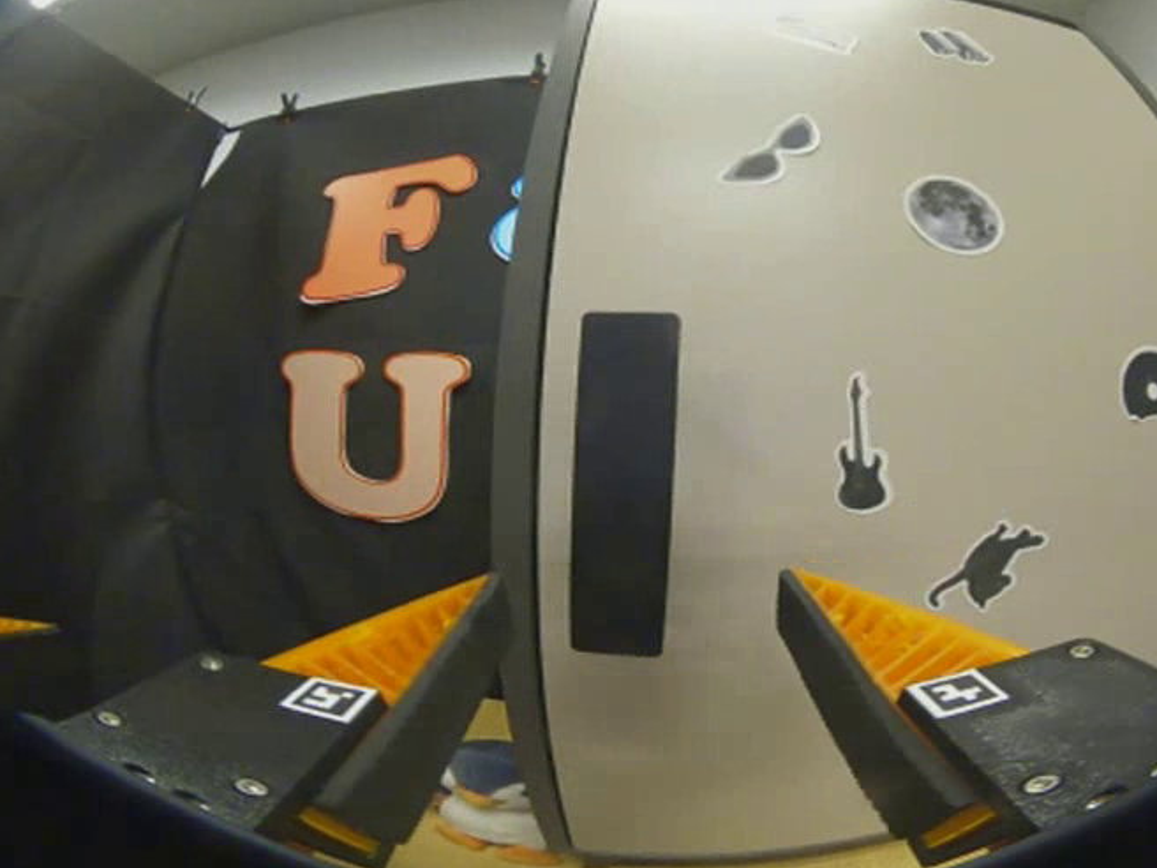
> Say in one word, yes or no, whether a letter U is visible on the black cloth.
Yes
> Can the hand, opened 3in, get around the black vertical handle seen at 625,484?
yes
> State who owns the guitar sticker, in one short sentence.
I can't tell from the photo who owns it.
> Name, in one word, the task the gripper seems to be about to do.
Opening
